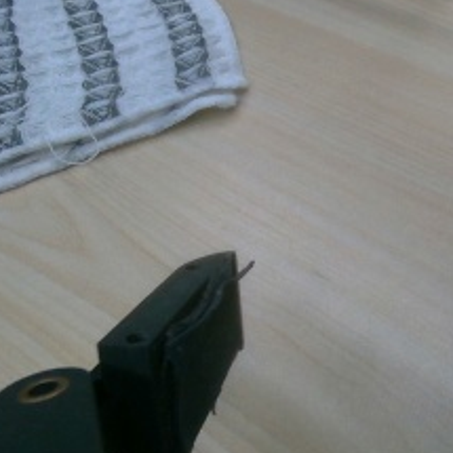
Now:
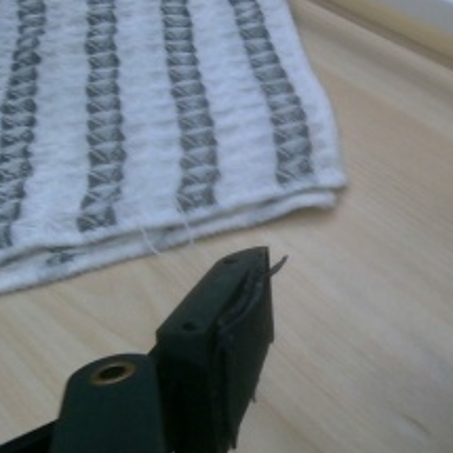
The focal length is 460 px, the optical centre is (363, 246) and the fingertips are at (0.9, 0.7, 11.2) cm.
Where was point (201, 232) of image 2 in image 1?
[109, 143]
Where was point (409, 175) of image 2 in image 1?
[306, 72]
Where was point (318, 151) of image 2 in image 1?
[216, 59]
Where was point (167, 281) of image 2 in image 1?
[81, 191]
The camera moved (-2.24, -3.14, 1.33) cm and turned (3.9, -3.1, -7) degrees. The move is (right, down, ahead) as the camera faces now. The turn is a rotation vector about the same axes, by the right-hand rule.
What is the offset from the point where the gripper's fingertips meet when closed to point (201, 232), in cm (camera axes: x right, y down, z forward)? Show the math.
In image 1: (109, 143)
Lens distortion: small
Corrected for the turn = (109, 143) rotated by (-3.9, 3.1, 7) degrees = (156, 150)
Disparity in y = 150 - 232 = -82 px
Pixels from centre = 150 - 246 = -96 px
Depth = (focal length · move down - pixels from centre · move ahead) / disparity = (460 · (-3.14) - (-96) · 1.33) / (-82) = (-1444.4 - (-127.68)) / (-82) = -1316.72 / (-82) = 16.1 cm
Right of the camera = (x - centre x) · depth / focal length = (201 - 363) · 16.1 / 460 = -5.7 cm
Down from the camera = (y - centre y) · depth / focal length = (232 - 246) · 16.1 / 460 = -0.5 cm
Offset = (right, down, depth) - fingertips = (-5.7, -0.5, 16.1) - (0.9, 0.7, 11.2) = (-6.6, -1.2, 4.9) cm
Would closing now pinch that exact spot? no
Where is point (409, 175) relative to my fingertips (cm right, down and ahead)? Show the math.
In image 1: (306, 72)
Lens distortion: small
Corrected for the turn = (306, 72) rotated by (-3.9, 3.1, 7) degrees = (351, 104)
Disparity in y = 104 - 175 = -71 px
Pixels from centre = 104 - 246 = -142 px
Depth = (focal length · move down - pixels from centre · move ahead) / disparity = (460 · (-3.14) - (-142) · 1.33) / (-71) = (-1444.4 - (-188.86)) / (-71) = -1255.54 / (-71) = 17.7 cm
Right of the camera = (x - centre x) · depth / focal length = (409 - 363) · 17.7 / 460 = 1.8 cm
Down from the camera = (y - centre y) · depth / focal length = (175 - 246) · 17.7 / 460 = -2.7 cm
Offset = (right, down, depth) - fingertips = (1.8, -2.7, 17.7) - (0.9, 0.7, 11.2) = (0.9, -3.4, 6.5) cm
Would closing now pinch that exact spot? no
